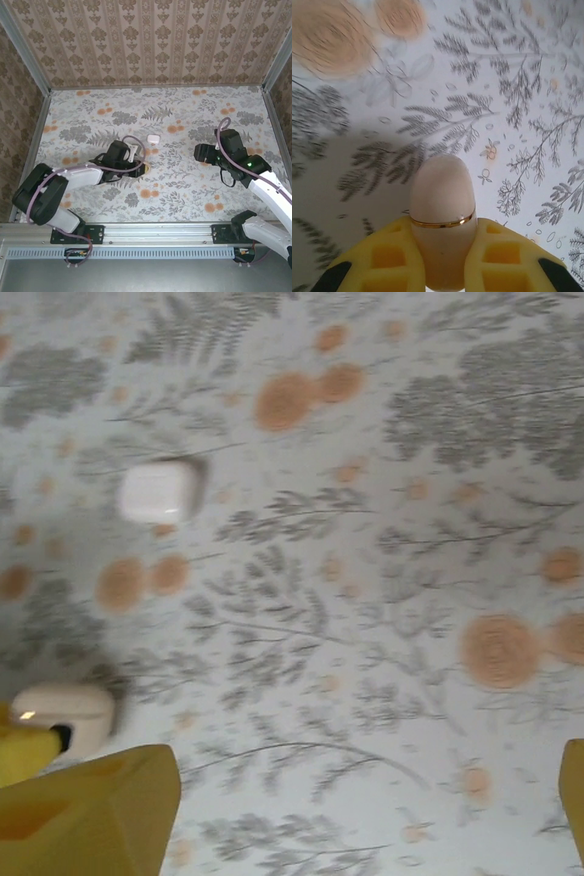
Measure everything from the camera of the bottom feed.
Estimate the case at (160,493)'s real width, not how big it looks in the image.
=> 0.058 m
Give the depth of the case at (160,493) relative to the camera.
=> 0.318 m
